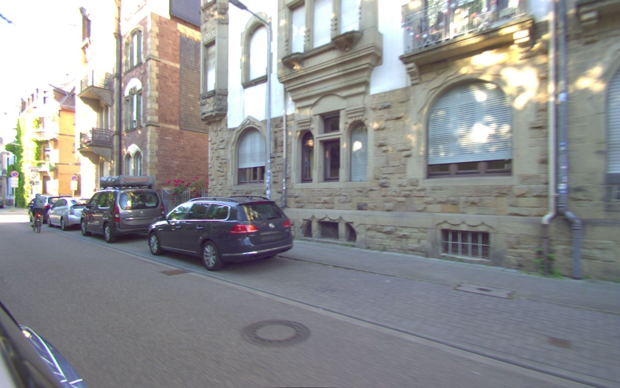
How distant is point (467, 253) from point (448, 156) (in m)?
2.15

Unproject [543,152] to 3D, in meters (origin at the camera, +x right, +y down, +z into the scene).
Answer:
(4.50, -0.74, 6.09)

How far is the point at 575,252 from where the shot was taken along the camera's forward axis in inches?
225

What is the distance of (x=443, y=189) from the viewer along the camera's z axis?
733 centimetres

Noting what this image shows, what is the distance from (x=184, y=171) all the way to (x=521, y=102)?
16948mm

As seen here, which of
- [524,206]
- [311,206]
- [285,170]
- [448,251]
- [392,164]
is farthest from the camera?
[285,170]

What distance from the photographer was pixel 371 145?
8.53 meters

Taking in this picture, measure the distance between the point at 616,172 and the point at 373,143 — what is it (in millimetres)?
4728

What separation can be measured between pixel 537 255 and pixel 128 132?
2043 centimetres

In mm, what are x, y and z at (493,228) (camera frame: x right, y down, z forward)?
(3840, 712, 6574)

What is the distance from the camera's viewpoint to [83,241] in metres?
11.7

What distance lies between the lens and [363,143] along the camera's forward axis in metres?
9.06

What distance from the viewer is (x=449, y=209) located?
7216mm

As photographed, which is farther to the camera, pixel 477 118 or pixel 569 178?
pixel 477 118

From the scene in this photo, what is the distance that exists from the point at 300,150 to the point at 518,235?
6361 millimetres

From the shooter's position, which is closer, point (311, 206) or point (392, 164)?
point (392, 164)

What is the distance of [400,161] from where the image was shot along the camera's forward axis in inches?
315

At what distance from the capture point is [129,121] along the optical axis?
63.5 ft

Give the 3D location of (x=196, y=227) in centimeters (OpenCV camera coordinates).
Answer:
(-236, 73, 699)

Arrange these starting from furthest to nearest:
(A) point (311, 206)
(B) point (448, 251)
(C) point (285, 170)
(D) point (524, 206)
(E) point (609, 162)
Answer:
(C) point (285, 170), (A) point (311, 206), (B) point (448, 251), (D) point (524, 206), (E) point (609, 162)

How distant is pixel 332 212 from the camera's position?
30.5 ft

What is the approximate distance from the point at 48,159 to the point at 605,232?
167ft

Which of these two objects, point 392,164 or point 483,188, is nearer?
point 483,188
